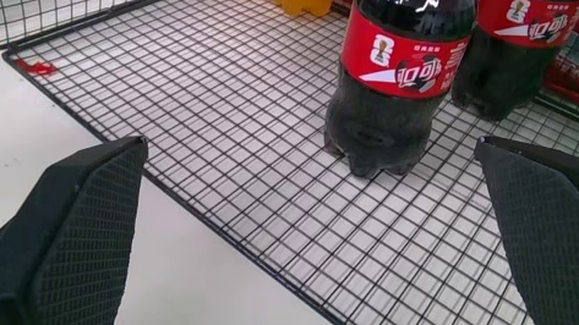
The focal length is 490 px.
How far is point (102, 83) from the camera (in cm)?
32.4
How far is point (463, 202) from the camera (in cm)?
28.3
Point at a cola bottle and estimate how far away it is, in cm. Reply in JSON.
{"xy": [409, 25], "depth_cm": 22.0}
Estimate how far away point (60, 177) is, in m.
0.073
